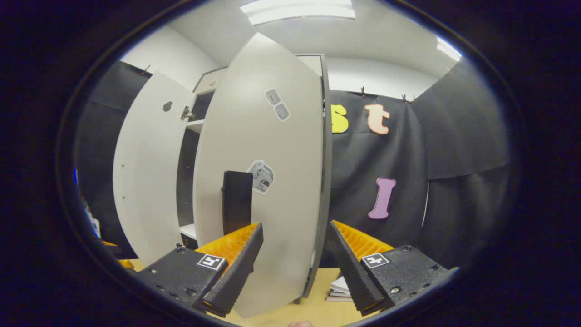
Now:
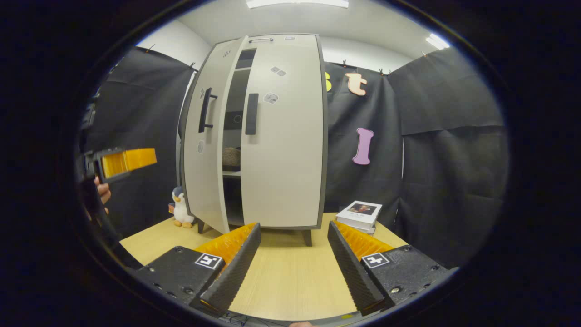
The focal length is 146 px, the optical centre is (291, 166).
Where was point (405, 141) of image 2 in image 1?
[430, 187]
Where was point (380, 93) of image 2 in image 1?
[404, 128]
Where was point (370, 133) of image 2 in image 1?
[392, 183]
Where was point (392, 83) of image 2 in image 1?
[418, 113]
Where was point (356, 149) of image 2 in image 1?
[374, 202]
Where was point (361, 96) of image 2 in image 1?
[383, 135]
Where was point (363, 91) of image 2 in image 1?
[385, 129]
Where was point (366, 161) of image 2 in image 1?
[384, 214]
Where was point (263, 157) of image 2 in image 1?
hidden
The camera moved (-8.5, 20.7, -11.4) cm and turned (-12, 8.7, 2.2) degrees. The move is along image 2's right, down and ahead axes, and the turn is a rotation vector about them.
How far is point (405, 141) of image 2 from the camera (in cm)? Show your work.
Same point in image 1: (430, 187)
Lens distortion: too large to triangulate
Estimated depth ~ 86.7 cm
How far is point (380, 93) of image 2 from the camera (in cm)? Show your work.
Same point in image 1: (404, 128)
Lens distortion: too large to triangulate
Estimated depth ~ 90.6 cm
